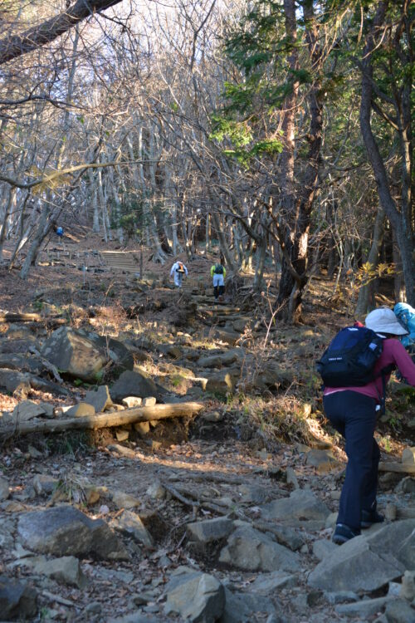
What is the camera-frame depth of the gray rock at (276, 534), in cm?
470.7
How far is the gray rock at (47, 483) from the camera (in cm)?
496.9
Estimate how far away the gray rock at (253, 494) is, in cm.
572.3
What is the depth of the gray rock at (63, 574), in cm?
360.9
